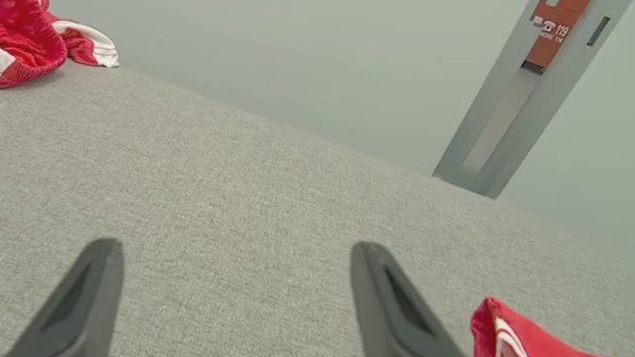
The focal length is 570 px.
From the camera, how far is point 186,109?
44.4 centimetres

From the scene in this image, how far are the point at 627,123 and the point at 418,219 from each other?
485 millimetres

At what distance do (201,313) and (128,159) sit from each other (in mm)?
130

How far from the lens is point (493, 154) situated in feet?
2.650

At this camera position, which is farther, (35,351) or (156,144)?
(156,144)

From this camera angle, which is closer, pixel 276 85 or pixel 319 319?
pixel 319 319

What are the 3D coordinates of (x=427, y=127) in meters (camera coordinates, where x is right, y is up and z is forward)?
(0.141, 0.066, 0.793)

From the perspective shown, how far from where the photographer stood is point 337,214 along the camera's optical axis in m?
0.375

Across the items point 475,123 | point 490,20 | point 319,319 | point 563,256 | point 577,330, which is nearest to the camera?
point 319,319

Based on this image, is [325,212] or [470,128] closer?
[325,212]

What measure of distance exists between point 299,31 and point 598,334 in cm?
50.4

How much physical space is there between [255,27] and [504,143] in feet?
1.174

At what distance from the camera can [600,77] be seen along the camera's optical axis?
0.748 meters

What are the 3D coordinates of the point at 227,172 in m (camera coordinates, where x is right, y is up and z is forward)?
(-0.060, 0.004, 0.373)

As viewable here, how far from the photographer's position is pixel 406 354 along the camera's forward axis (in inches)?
3.24

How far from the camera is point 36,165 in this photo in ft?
1.007

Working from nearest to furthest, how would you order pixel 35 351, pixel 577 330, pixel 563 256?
pixel 35 351 < pixel 577 330 < pixel 563 256

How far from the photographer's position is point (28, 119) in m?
0.348

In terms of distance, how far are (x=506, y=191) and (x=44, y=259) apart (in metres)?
0.687

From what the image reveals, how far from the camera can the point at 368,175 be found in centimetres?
45.7

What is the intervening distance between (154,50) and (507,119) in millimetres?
472

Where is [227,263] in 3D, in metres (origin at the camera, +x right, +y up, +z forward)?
(-0.047, -0.045, 0.295)

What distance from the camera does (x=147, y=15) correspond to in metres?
0.731
